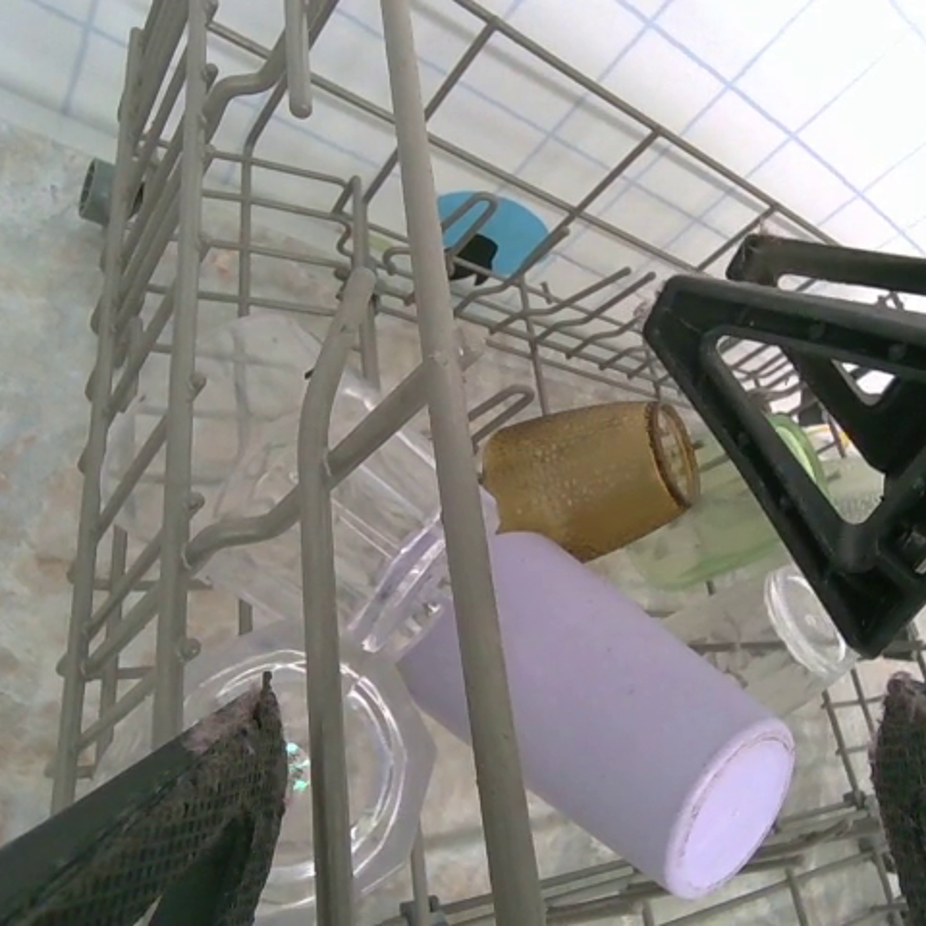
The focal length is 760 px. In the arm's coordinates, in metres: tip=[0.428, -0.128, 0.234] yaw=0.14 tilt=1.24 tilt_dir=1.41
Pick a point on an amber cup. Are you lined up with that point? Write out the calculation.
Amber cup: at (585, 475)
Where the gripper would land if it went straight down: (109, 912)
Error right in the picture ≈ 0.107 m
Error up in the picture ≈ 0.159 m
Picture right, in the arm's axes = (cos(yaw), sin(yaw)) = (cos(0.14), sin(0.14)) = (0.990, 0.140)
Picture up, in the arm's axes = (-sin(yaw), cos(yaw)) = (-0.140, 0.990)
Move = error right · picture right + error up · picture up = 0.107 · (0.990, 0.140) + 0.159 · (-0.140, 0.990) = (0.084, 0.172) m
Goal = tip + move = (0.428, -0.128) + (0.084, 0.172) = (0.512, 0.044) m
Length of the move = √(0.084² + 0.172²) = 0.191 m
Lined up (within 0.02 m)? 0.191 ≥ 0.02, so no
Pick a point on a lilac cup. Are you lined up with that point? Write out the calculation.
Lilac cup: at (595, 712)
Where the gripper would land if it went straight down: (109, 912)
Error right in the picture ≈ 0.084 m
Error up in the picture ≈ 0.045 m
Picture right, in the arm's axes = (cos(yaw), sin(yaw)) = (cos(0.14), sin(0.14)) = (0.990, 0.140)
Picture up, in the arm's axes = (-sin(yaw), cos(yaw)) = (-0.140, 0.990)
Move = error right · picture right + error up · picture up = 0.084 · (0.990, 0.140) + 0.045 · (-0.140, 0.990) = (0.077, 0.056) m
Goal = tip + move = (0.428, -0.128) + (0.077, 0.056) = (0.505, -0.072) m
Length of the move = √(0.077² + 0.056²) = 0.095 m
Lined up (within 0.02 m)? 0.095 ≥ 0.02, so no
